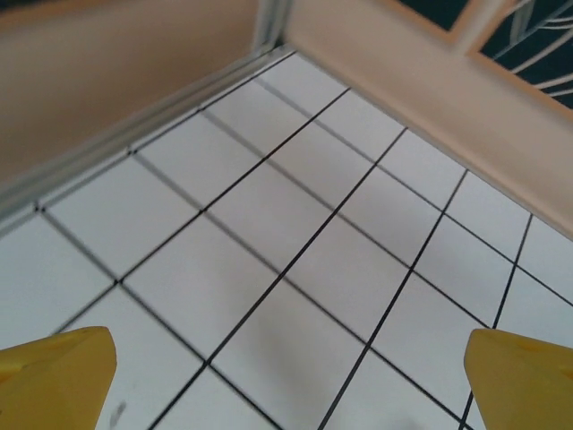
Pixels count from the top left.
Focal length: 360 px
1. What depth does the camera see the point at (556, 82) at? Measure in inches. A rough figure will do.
16 inches.
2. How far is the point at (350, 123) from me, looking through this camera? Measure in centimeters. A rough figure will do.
Maybe 47 centimeters.
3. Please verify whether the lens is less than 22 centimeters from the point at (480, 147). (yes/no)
no
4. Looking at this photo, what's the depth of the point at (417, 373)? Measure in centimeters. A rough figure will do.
The point at (417, 373) sits about 31 centimeters away.
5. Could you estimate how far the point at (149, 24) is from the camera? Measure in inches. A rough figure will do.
It's 15 inches away.
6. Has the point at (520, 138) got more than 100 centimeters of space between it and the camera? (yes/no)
no
